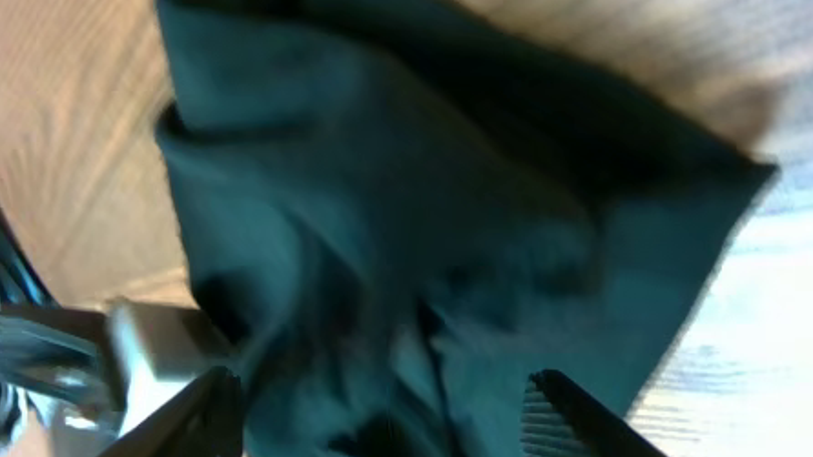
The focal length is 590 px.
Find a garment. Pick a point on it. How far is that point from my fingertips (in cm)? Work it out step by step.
Where the fingertips would meet: pixel (379, 400), depth ~ 9.5 cm
Garment: pixel (456, 212), depth ~ 17.5 cm
Ahead = object depth - fingertip depth = 17.5 - 9.5 = 8.0 cm
Right of the fingertips ~ 2.3 cm
Down from the fingertips ~ -2.6 cm
Distance = sqrt(ahead**2 + right**2 + down**2) = sqrt(8.0**2 + 2.3**2 + (-2.6)**2) = 8.7 cm
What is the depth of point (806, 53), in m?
0.123
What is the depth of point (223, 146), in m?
0.201
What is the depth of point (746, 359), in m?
0.162
